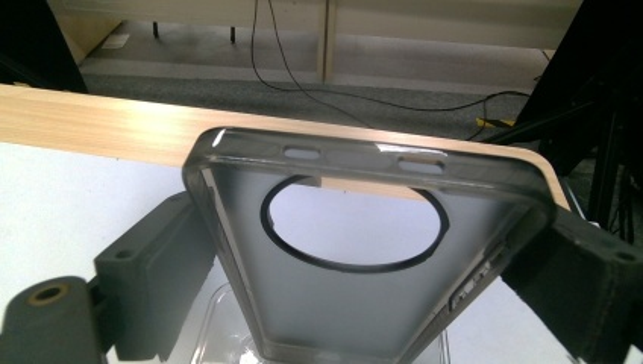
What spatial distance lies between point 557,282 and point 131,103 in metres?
0.41

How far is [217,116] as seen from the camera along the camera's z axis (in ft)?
1.18

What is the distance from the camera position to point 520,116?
3.718 feet

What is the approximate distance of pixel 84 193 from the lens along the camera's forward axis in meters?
0.26

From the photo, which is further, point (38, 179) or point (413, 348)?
point (38, 179)

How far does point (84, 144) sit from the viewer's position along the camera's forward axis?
32.7 centimetres

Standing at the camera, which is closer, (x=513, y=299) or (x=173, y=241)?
(x=173, y=241)

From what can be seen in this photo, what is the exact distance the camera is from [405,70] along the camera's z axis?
164.7 centimetres

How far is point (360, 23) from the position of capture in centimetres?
127.9

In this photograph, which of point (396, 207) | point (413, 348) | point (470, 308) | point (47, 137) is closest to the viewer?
point (413, 348)

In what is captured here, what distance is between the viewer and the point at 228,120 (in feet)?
1.17

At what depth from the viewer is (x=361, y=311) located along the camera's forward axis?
0.12m

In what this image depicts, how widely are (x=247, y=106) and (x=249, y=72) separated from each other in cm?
25.6

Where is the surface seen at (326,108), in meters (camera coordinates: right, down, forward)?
(0.026, -0.320, 1.454)

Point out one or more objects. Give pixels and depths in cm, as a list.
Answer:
- phone case [364,251]: 23.7 cm

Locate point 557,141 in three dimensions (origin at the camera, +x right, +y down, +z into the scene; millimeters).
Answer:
(844, -140, 1167)

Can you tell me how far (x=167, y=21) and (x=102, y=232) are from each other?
1356mm

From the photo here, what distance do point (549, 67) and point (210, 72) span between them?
137.9cm
